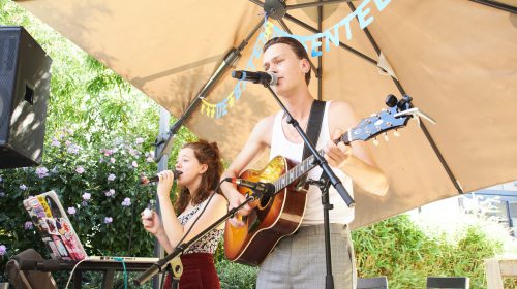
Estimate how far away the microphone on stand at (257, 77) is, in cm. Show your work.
Endpoints: (231, 74), (277, 80)
Physical size ~ 19.9 cm
Size in pixels = sqrt((277 - 231)**2 + (80 - 74)**2) = 46 px
Focal length ~ 540 px
Depth = focal length * physical size / size in pixels = 540 * 19.9 / 46 = 233.6 cm
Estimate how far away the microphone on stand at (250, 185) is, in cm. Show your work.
Endpoints: (223, 180), (274, 188)
Physical size ~ 22.2 cm
Size in pixels = sqrt((274 - 223)**2 + (188 - 180)**2) = 52 px
Depth = focal length * physical size / size in pixels = 540 * 22.2 / 52 = 230.5 cm
